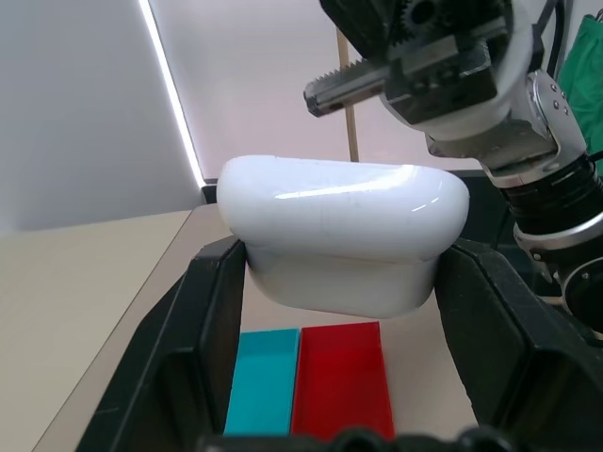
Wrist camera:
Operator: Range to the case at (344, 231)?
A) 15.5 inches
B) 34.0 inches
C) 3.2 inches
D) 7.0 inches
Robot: C
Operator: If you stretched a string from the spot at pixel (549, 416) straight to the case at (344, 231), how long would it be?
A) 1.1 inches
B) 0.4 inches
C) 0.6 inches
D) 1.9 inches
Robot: D
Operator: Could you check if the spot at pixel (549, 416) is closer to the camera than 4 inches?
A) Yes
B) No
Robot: A
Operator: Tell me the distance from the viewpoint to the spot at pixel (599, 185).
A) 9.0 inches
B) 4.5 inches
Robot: A
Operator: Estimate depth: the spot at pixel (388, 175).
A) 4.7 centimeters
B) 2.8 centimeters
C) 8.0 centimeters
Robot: C
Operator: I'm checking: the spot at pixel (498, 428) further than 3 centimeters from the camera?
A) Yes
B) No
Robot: A
